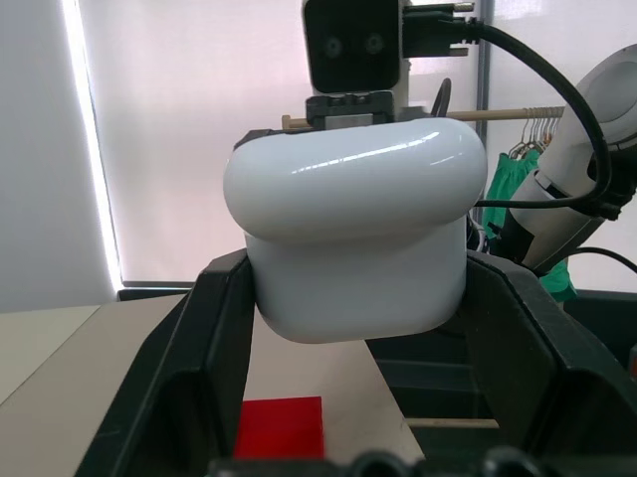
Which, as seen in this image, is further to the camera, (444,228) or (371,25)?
(371,25)

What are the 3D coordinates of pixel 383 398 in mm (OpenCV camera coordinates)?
(61, 150, 366)

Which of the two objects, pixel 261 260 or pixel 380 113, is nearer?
pixel 261 260

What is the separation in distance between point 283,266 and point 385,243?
2.3 cm

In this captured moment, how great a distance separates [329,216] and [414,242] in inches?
0.86

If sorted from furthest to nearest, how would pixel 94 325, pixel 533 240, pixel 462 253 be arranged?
pixel 94 325 > pixel 533 240 > pixel 462 253

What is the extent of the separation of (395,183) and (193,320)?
0.044 m

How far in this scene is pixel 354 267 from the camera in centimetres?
8.8

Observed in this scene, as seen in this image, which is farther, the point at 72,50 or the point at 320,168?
the point at 72,50

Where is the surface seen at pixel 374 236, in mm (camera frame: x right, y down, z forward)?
(12, -1, 83)

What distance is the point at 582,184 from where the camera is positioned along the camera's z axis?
278 millimetres

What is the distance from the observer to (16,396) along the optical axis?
42.7 centimetres

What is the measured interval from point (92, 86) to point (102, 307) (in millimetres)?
726

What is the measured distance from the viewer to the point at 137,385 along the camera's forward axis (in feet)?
0.201

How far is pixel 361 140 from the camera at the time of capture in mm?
76

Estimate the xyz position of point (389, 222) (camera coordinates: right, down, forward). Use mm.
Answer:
(14, -3, 77)

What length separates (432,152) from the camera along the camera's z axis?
0.073 metres

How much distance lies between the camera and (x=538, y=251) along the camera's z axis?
32.2 centimetres

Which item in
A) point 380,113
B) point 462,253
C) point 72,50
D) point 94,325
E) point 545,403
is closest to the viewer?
point 545,403

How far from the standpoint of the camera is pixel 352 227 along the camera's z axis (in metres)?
0.077

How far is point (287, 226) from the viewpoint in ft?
0.252

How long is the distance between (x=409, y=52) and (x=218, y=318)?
0.502 feet
